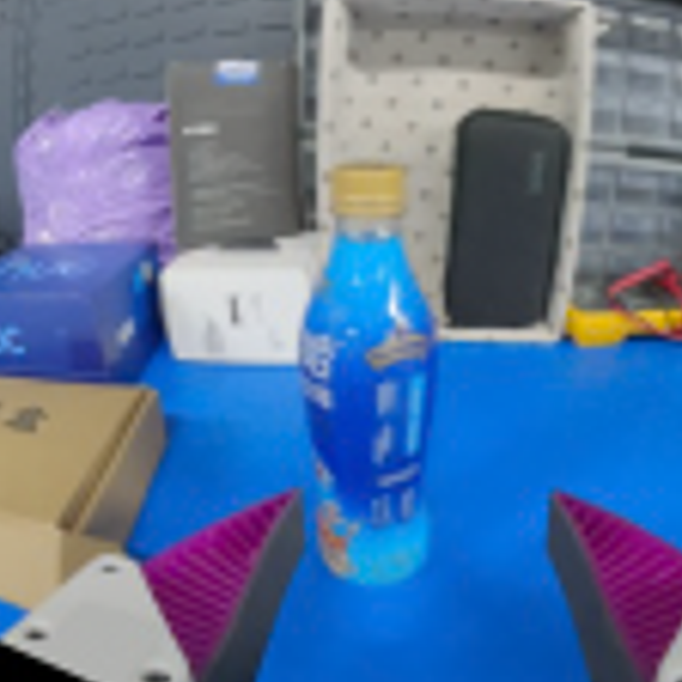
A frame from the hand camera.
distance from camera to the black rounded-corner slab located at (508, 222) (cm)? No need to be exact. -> 47 cm.
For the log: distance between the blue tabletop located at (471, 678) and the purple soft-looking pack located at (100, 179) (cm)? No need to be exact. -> 58 cm.
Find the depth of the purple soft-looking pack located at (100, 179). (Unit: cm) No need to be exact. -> 55 cm.
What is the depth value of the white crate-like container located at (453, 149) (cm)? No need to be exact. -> 48 cm.
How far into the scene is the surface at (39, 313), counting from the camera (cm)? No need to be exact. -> 40 cm.
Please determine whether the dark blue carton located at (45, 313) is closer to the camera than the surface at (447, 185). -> Yes.
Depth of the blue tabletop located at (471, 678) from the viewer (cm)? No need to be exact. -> 21 cm.
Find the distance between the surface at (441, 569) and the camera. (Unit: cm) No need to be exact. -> 28 cm.
